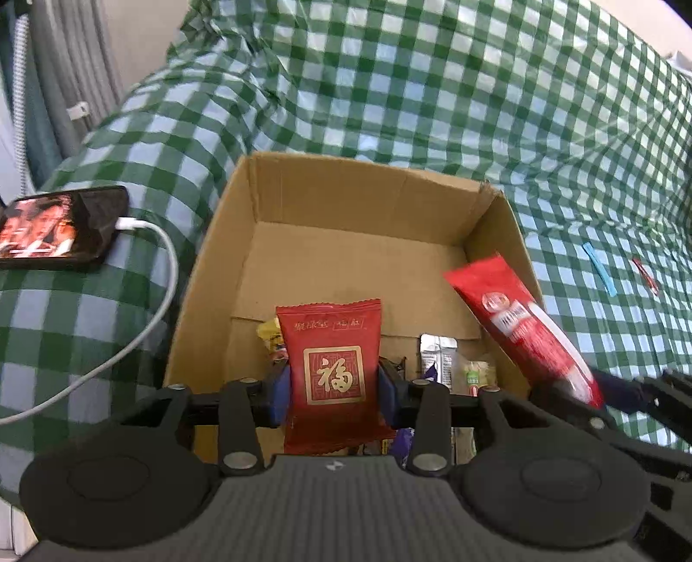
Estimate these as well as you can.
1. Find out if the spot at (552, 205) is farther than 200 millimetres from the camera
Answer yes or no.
yes
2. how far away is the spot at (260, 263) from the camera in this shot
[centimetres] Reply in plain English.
Measured from the camera, the spot at (260, 263) is 35.2 centimetres away.
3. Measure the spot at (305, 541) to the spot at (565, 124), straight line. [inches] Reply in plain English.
The spot at (305, 541) and the spot at (565, 124) sit about 28.9 inches from each other.
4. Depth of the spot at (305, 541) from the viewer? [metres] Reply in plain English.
The spot at (305, 541) sits 0.039 metres from the camera.
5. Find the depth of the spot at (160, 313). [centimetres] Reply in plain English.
From where the picture was taken, the spot at (160, 313) is about 18.8 centimetres away.
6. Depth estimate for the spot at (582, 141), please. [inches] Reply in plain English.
The distance from the camera to the spot at (582, 141) is 18.7 inches.
